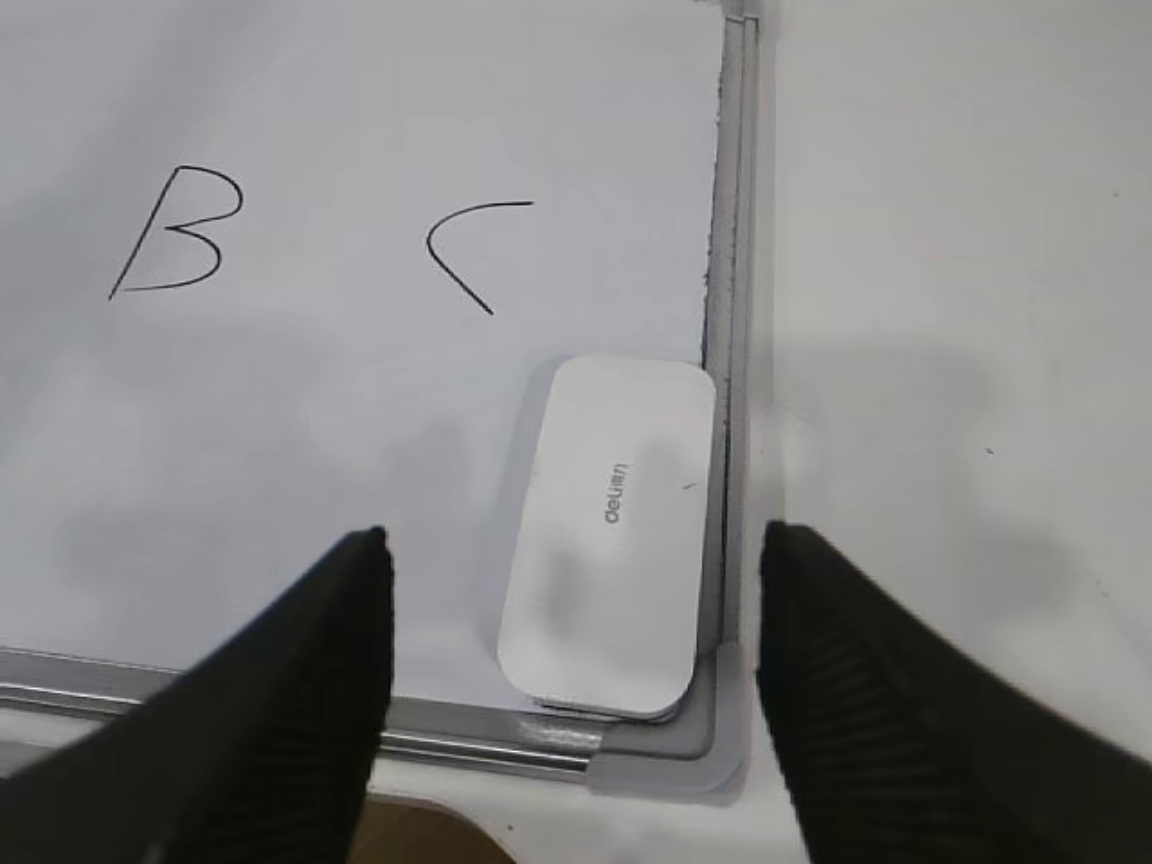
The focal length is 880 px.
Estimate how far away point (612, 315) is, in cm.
37.9
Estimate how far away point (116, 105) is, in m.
0.48
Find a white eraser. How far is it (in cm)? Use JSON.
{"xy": [612, 533], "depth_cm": 28.6}
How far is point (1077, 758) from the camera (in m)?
0.07
